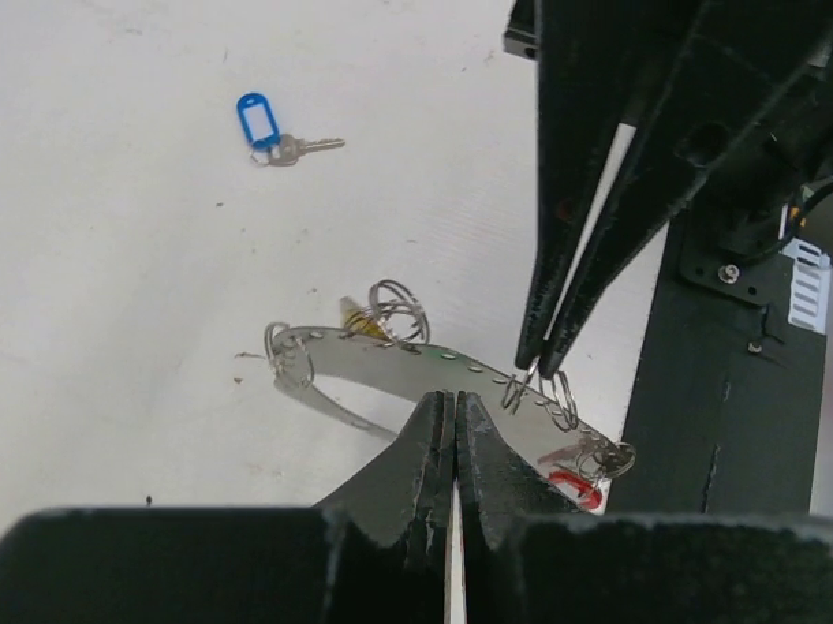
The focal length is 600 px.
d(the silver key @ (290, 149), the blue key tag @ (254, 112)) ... 4 centimeters
